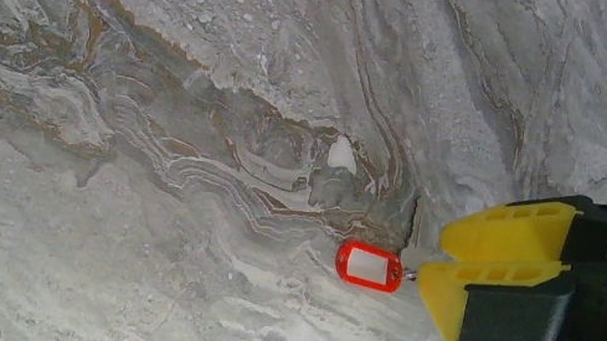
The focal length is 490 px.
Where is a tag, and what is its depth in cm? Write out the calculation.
Position in the image: (369, 265)
Edge pixels: (364, 287), (374, 247)
Size in pixels = sqrt((374 - 364)^2 + (287 - 247)^2) = 41 px
Real size: about 2.2 cm
Depth = focal length * real size / size in pixels = 490 * 2.2 / 41 = 26.3 cm
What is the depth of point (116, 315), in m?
0.18
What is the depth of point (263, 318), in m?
0.22
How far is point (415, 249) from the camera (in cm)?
28.4
